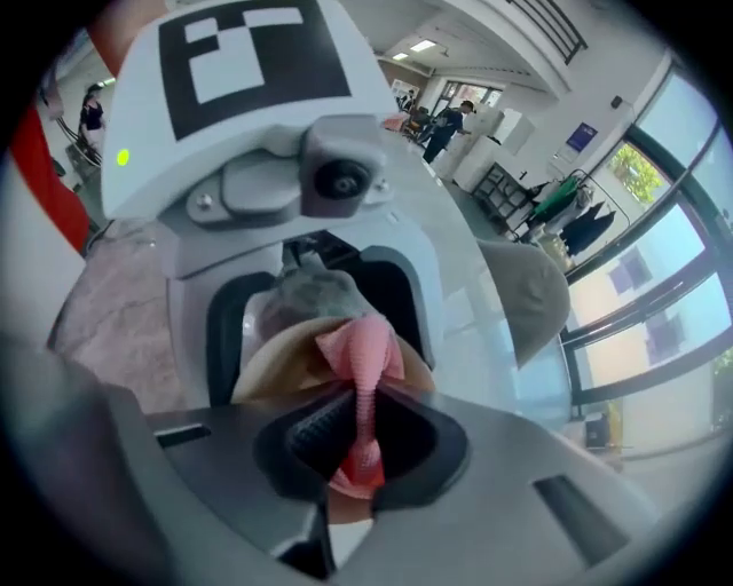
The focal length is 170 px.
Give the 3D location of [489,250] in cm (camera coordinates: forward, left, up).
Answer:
(43.9, -35.3, 12.7)

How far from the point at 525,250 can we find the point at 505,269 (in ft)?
0.261

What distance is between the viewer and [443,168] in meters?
2.682

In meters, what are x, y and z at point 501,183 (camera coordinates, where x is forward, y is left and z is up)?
(2.190, -2.215, 1.852)

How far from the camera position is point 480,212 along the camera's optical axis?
2.473 metres

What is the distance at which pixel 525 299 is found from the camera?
38.7 cm

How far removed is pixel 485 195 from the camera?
8.408ft

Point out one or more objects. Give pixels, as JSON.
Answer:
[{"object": "pink cloth", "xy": [363, 354]}]

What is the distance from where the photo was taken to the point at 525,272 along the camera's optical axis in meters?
0.388

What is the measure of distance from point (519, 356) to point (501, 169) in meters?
3.382

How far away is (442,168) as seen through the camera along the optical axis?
2.676 m

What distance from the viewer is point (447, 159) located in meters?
2.542

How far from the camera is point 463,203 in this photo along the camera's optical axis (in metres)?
2.404
